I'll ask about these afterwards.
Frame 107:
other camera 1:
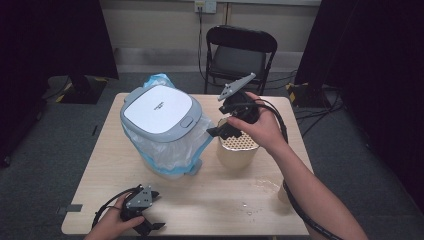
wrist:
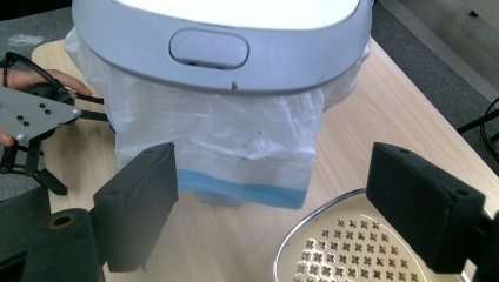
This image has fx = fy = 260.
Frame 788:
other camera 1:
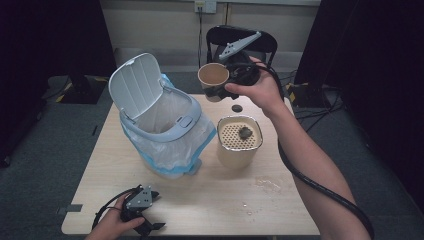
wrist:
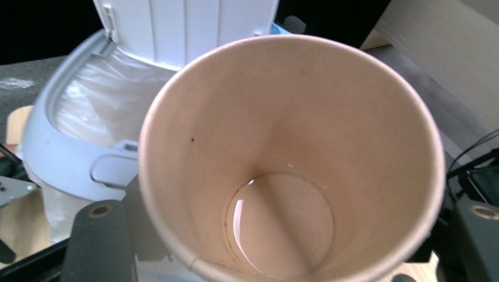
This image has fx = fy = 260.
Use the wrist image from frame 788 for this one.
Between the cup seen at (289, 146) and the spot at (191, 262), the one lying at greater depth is the cup seen at (289, 146).
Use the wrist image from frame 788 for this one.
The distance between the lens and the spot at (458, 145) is 57.3 in.
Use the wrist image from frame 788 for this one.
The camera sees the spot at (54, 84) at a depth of 8.3 in.
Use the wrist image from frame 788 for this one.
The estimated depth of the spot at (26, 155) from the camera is 6.9 in.
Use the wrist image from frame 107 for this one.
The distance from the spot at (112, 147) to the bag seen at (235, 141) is 11.4 in.
